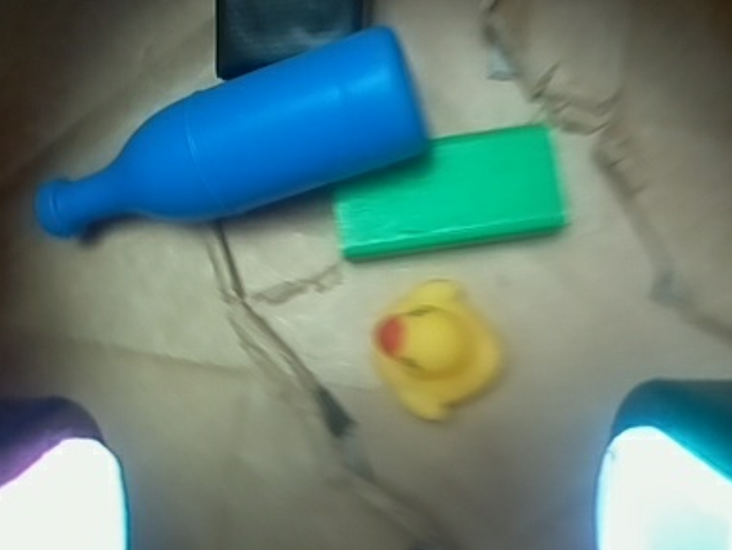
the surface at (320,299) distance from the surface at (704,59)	13.2 centimetres.
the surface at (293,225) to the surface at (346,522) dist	8.5 centimetres.
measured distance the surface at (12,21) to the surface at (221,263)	8.8 centimetres.
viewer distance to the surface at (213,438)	18.4 centimetres.
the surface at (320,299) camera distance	18.6 centimetres.
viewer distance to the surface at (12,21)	15.6 centimetres.
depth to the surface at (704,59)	17.8 centimetres.
